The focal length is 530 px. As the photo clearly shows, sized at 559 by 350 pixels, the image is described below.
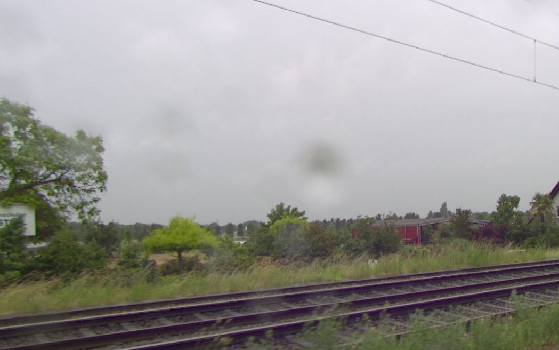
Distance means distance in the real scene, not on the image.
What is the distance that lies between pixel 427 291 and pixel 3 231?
616 inches

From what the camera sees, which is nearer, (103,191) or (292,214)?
(103,191)

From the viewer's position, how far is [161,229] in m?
24.4

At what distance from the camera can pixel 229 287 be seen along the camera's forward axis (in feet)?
41.6

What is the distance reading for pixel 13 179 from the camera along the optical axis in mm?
26546

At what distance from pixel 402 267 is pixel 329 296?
500 centimetres

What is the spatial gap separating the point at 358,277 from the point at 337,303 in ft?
15.8

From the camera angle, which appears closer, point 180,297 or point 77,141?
point 180,297

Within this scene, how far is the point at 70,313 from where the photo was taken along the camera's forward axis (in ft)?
32.9

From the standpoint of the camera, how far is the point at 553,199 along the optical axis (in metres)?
44.6

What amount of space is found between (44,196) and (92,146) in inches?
144

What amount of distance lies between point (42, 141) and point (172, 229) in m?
7.28

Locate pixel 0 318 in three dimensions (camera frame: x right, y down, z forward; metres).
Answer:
(-4.82, 2.44, 9.81)

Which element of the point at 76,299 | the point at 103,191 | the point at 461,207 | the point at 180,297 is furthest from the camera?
the point at 461,207

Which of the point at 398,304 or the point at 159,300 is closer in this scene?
the point at 398,304

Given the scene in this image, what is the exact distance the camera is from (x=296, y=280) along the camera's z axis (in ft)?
45.1

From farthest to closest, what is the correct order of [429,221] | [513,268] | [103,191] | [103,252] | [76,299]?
[429,221] → [103,191] → [103,252] → [513,268] → [76,299]

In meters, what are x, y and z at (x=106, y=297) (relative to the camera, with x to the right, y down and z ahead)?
(-3.52, 2.45, 11.33)

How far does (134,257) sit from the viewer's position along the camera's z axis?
2871 centimetres

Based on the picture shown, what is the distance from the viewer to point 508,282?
1333cm

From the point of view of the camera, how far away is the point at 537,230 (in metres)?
46.6

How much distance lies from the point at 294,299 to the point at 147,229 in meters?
13.0

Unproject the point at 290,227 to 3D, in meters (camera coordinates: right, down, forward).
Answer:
(0.86, 3.61, 37.64)
